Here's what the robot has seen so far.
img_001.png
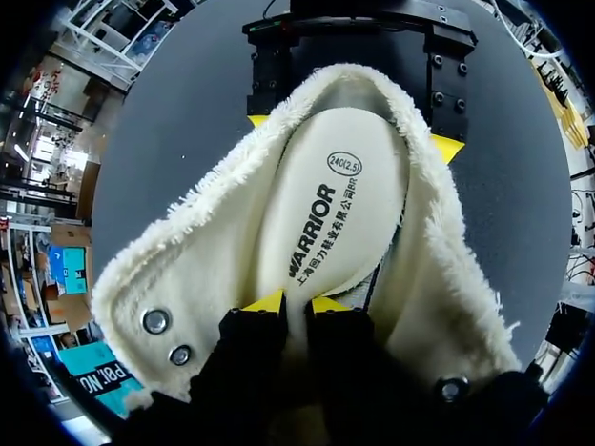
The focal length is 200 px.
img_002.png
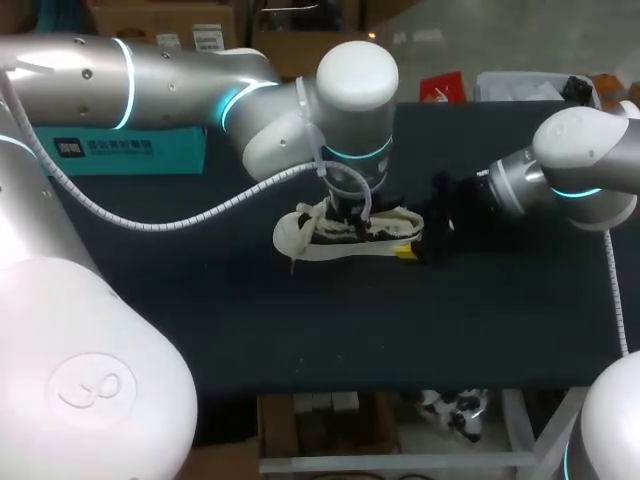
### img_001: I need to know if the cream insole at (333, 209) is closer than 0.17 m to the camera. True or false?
true

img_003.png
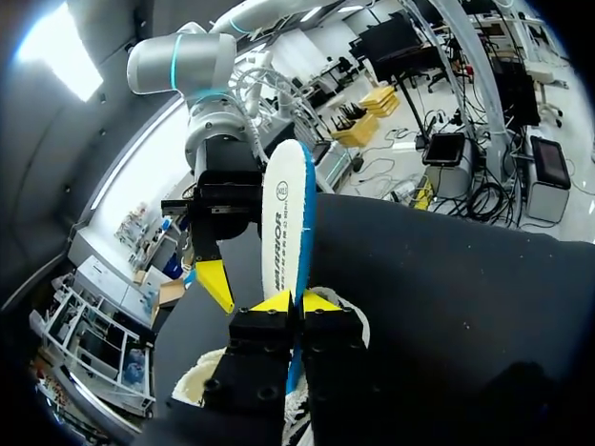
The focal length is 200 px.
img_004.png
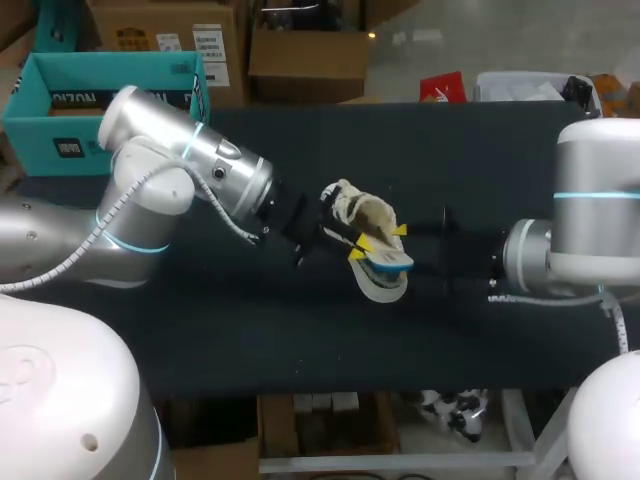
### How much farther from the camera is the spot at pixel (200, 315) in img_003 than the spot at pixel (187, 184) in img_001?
0.239 m

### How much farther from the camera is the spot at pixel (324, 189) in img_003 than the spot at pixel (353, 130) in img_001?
1.502 m

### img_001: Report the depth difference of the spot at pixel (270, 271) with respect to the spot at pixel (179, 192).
-0.056 m

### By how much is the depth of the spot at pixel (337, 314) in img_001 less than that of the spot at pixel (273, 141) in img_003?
1.111 m

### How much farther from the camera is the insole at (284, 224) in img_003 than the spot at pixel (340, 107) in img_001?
0.036 m

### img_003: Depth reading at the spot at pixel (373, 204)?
0.267 m

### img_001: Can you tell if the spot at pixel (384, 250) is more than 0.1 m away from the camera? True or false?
false

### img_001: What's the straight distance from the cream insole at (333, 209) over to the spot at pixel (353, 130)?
0.038 m

